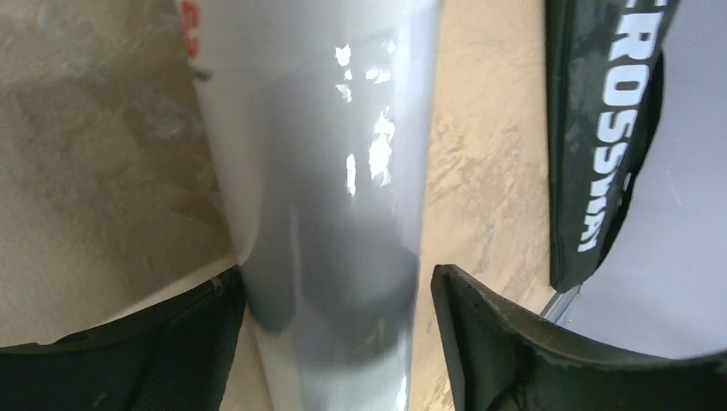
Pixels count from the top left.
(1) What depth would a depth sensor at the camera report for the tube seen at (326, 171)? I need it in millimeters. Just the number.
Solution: 107
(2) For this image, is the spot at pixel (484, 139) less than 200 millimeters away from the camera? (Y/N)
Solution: N
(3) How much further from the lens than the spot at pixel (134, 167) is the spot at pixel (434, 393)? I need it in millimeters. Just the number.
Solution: 264
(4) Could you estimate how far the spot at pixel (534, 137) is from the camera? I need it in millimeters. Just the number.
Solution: 349
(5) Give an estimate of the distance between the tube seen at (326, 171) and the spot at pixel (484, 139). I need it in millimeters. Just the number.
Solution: 207
